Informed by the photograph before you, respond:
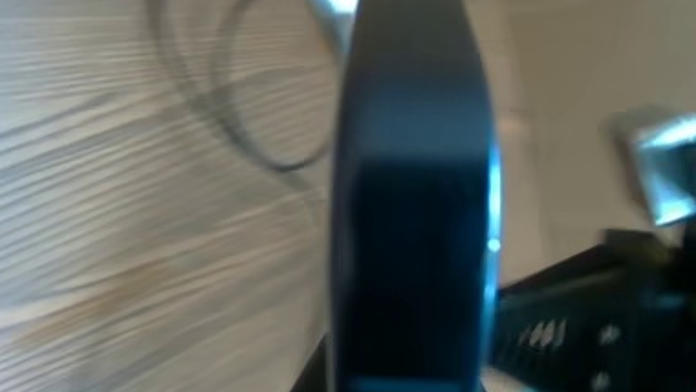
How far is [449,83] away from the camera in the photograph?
2.20 inches

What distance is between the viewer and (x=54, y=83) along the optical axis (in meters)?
0.40

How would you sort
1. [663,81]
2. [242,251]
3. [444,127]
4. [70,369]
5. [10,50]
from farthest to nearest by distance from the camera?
[663,81] > [242,251] > [70,369] > [10,50] > [444,127]

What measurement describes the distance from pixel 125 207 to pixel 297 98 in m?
0.21

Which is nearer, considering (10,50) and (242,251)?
(10,50)

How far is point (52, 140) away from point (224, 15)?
0.19m

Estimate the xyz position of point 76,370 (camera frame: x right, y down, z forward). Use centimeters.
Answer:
(-18.1, 11.6, 40.9)

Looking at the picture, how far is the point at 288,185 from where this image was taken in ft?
1.87

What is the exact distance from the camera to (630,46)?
90.4cm

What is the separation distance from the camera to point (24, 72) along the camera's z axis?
387 mm

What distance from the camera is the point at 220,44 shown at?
513 mm

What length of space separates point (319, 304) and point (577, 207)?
613 millimetres

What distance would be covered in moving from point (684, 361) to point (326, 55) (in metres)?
0.48

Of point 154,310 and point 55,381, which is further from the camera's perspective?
point 154,310

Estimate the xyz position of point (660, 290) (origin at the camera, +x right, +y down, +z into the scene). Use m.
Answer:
(0.119, 0.036, 0.226)

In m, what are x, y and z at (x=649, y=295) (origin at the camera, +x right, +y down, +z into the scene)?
(0.114, 0.037, 0.224)

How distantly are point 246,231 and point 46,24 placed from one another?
0.745ft

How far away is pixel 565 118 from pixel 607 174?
0.384 ft

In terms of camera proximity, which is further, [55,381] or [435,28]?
[55,381]

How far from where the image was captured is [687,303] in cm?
22.4

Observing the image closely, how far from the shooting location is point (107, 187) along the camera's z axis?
0.43m

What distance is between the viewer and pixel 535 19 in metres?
0.97

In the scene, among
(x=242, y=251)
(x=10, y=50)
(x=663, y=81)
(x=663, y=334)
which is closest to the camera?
(x=663, y=334)
